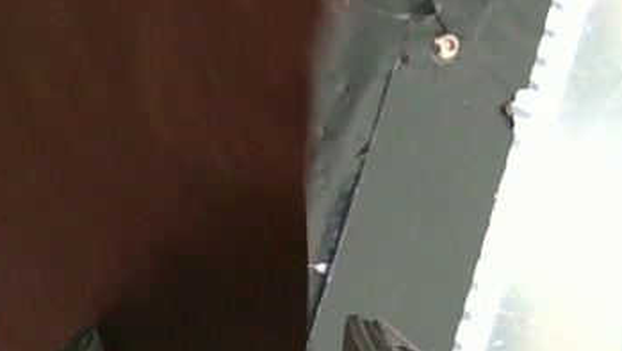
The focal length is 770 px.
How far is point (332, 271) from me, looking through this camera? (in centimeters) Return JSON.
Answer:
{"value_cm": 25.3}
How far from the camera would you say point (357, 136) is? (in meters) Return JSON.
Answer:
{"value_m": 0.261}
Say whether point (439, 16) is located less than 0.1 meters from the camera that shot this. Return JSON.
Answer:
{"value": false}
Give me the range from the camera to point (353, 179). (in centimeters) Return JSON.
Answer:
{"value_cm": 26.0}
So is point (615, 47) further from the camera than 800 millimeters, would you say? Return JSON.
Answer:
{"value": false}
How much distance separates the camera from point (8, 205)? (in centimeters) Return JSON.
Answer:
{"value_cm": 21.0}
